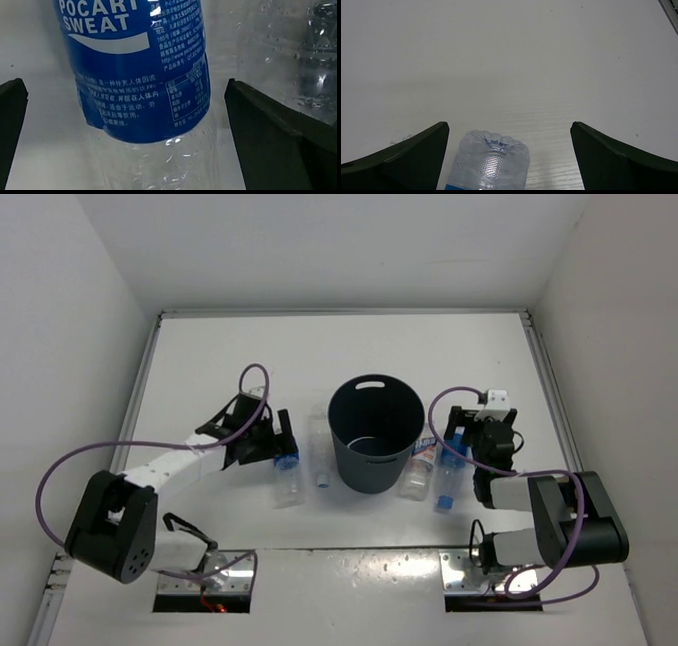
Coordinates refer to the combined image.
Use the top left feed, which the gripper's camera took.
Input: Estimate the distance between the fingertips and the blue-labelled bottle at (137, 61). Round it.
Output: 2 cm
